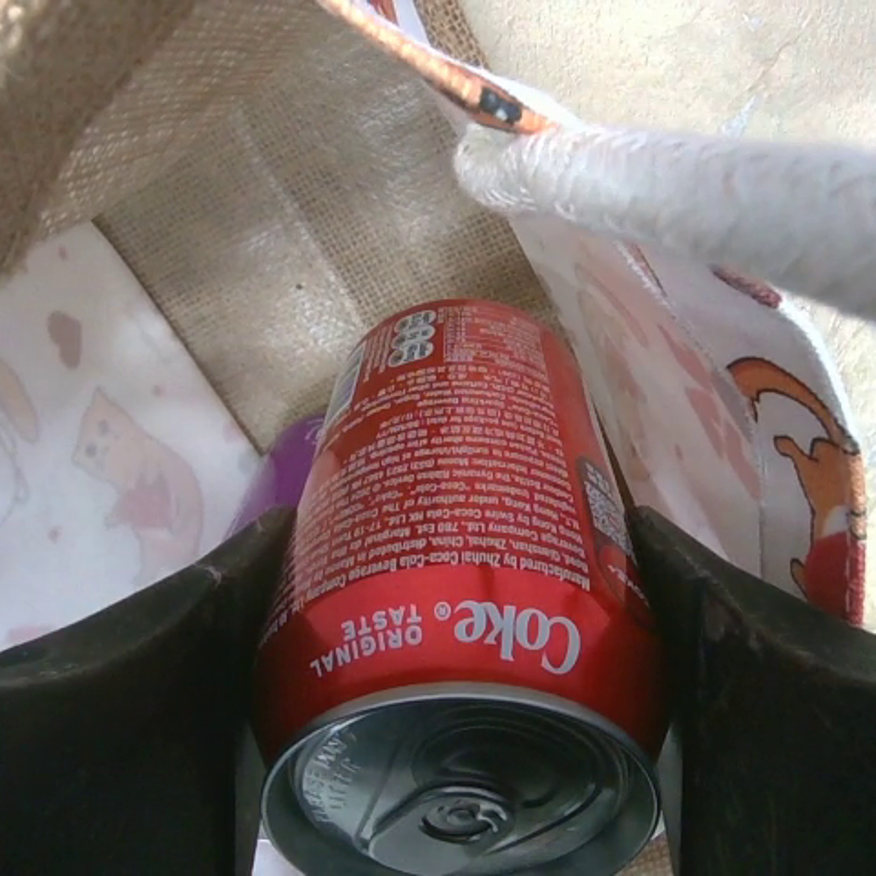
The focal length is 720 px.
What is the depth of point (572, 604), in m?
0.097
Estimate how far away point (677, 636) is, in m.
0.114
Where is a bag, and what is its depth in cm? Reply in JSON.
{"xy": [163, 201], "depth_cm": 21.4}
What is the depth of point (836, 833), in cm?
6.9
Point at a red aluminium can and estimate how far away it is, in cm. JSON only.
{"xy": [460, 688], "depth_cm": 8.7}
